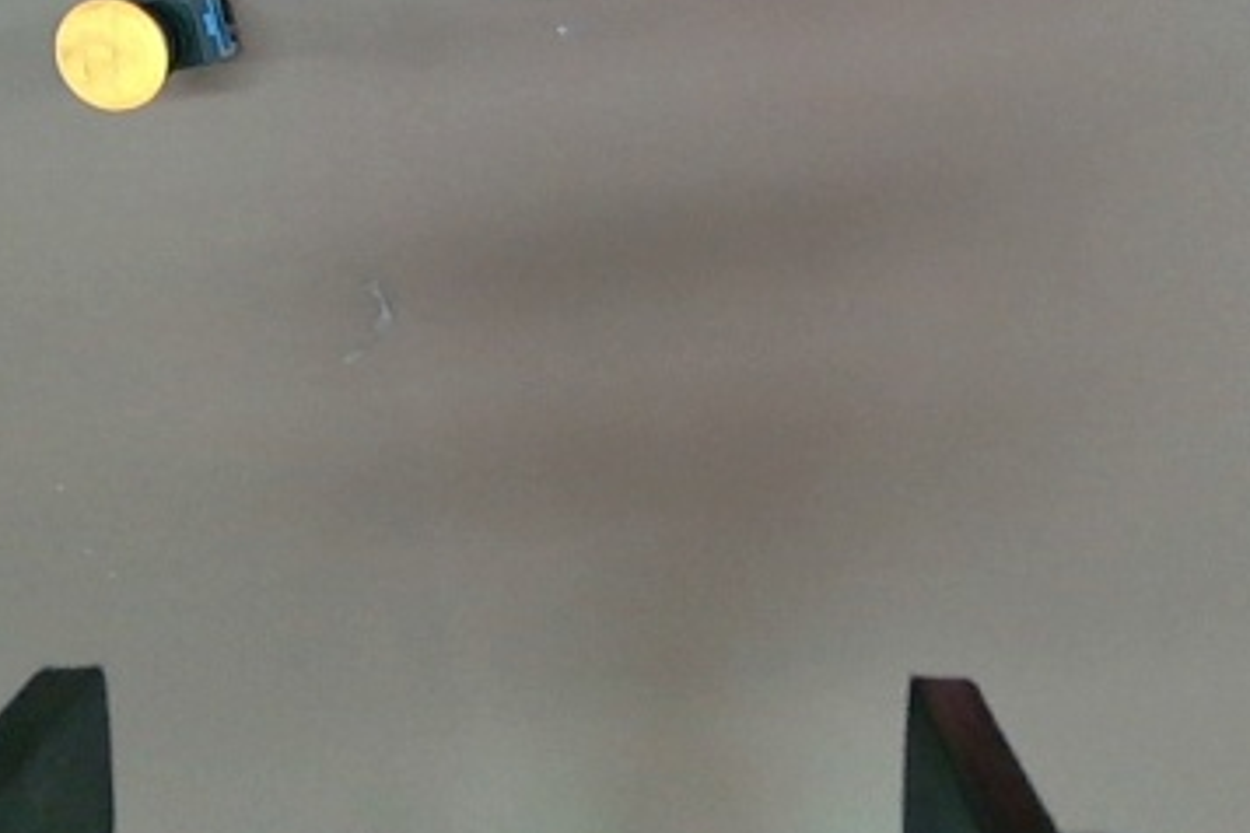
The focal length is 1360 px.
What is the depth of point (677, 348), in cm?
57.7
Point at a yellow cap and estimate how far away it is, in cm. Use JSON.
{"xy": [106, 36], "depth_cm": 45.6}
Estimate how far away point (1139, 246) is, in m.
0.563
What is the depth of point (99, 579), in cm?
61.5
